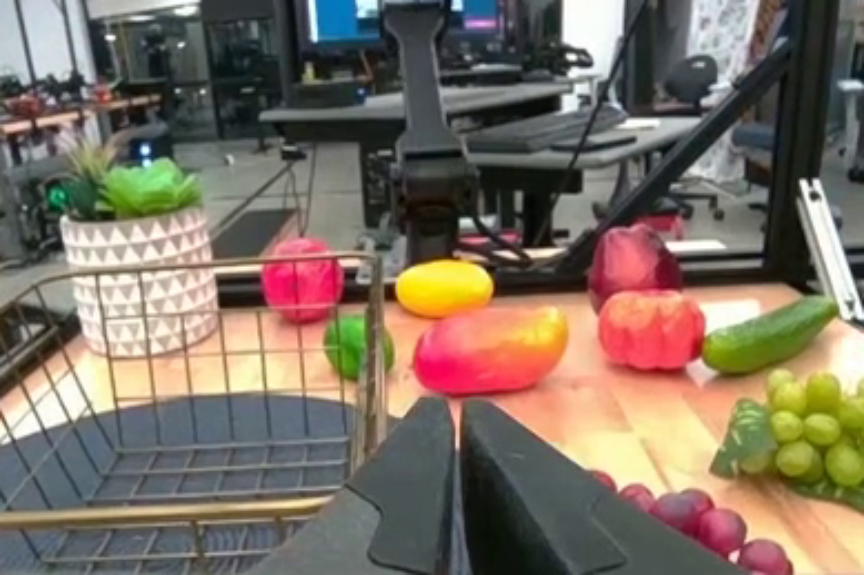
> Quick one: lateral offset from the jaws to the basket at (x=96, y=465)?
Roughly 0.202 metres left.
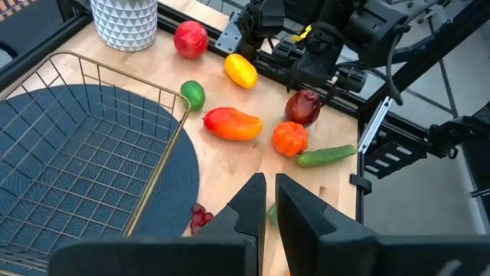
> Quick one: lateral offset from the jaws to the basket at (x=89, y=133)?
Roughly 0.297 metres left.
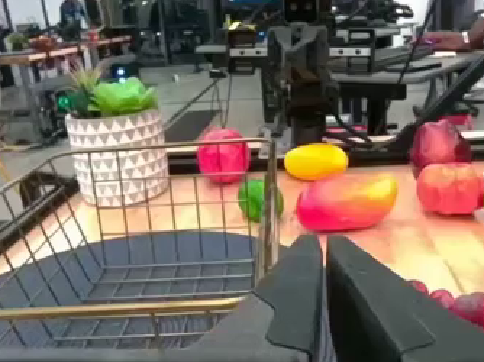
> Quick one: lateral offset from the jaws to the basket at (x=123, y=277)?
Roughly 0.165 metres left.
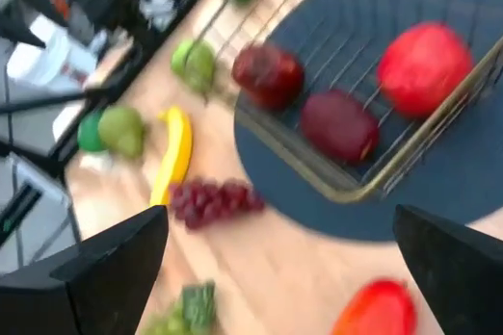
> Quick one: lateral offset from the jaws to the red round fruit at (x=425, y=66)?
Roughly 0.144 metres right.
